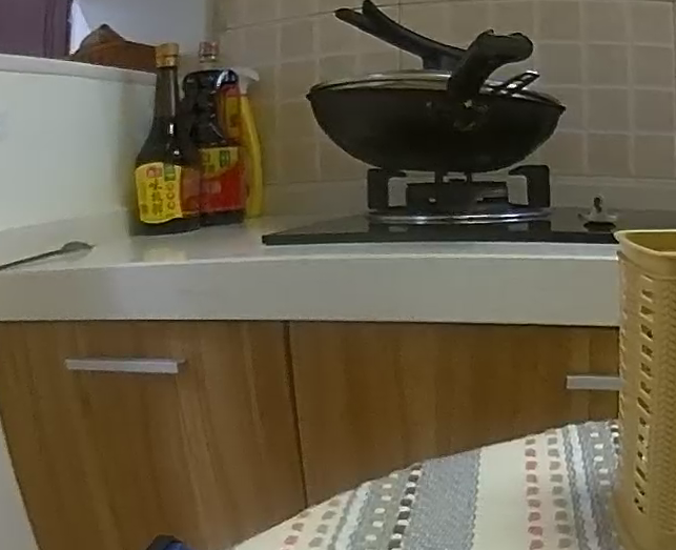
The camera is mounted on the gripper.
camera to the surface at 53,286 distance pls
roughly 611 millimetres
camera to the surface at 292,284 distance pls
roughly 517 millimetres
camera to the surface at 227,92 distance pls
roughly 1025 millimetres
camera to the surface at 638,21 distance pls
roughly 913 millimetres
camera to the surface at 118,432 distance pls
roughly 627 millimetres
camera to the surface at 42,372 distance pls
roughly 649 millimetres
